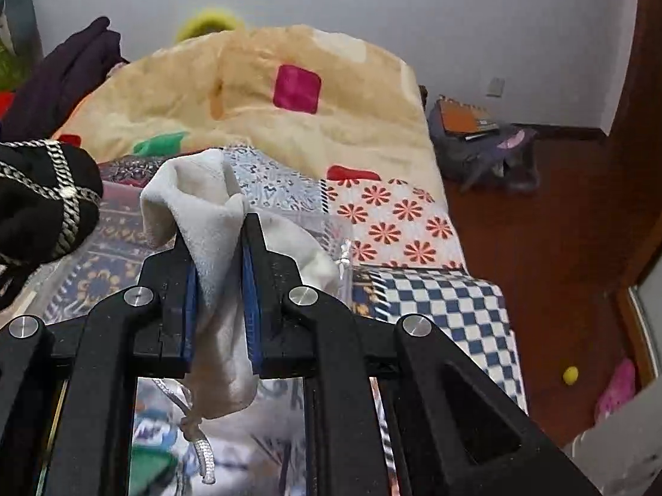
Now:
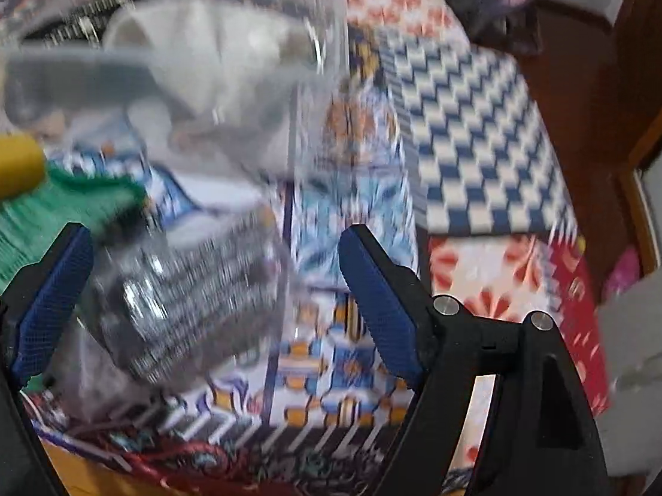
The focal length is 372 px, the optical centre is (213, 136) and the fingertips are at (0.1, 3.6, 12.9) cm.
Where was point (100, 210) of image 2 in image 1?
[144, 476]
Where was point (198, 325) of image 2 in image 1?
out of view
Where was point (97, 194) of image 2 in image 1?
[138, 458]
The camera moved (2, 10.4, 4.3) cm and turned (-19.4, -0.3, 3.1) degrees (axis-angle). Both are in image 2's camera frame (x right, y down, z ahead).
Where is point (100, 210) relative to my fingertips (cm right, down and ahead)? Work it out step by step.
Match in image 1: (144, 476)
Lens distortion: too large to triangulate
Estimated depth ≈ 15.7 cm
Right of the camera ≈ -5.0 cm
Down from the camera ≈ 3.3 cm
Offset = (right, down, depth) - fingertips = (-5.0, 3.3, 15.7) - (0.1, 3.6, 12.9) = (-5.1, -0.3, 2.8) cm
Would closing now pinch that exact spot? no
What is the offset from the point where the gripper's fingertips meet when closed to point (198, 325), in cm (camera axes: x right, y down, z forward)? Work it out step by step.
Match in image 1: out of view, so can't triangulate
Estimated depth ≈ 13.6 cm
Right of the camera ≈ -0.6 cm
Down from the camera ≈ 7.6 cm
Offset = (right, down, depth) - fingertips = (-0.6, 7.6, 13.6) - (0.1, 3.6, 12.9) = (-0.7, 4.0, 0.7) cm
Would closing now pinch that exact spot? no
